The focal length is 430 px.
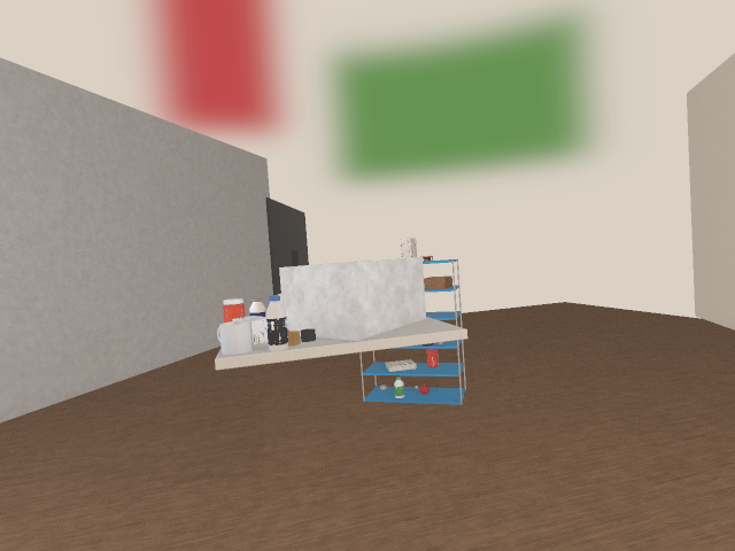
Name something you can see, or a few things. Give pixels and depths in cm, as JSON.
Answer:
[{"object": "mug", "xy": [236, 336], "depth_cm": 114.2}, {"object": "bottle", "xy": [277, 325], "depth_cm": 114.5}]

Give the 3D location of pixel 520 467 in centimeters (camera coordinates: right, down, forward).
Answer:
(64.6, 81.1, 180.7)

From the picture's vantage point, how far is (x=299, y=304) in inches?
52.68

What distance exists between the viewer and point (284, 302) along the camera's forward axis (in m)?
1.38

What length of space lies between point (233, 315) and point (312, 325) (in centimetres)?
26.6

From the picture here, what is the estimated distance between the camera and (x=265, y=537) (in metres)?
1.46

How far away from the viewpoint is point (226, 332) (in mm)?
1141

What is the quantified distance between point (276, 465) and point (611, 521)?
1355mm

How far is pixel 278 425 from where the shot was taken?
2.48 m

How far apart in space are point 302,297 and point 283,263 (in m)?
0.24

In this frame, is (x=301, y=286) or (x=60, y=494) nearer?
(x=301, y=286)

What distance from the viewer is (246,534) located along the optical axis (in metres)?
1.49

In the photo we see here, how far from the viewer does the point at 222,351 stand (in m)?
1.16

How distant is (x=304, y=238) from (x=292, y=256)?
261 mm

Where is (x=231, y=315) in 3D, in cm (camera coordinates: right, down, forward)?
(-43.3, 12.6, 136.3)

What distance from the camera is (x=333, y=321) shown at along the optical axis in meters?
1.26

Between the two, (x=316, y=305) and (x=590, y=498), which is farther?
(x=590, y=498)

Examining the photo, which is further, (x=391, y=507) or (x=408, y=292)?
(x=391, y=507)
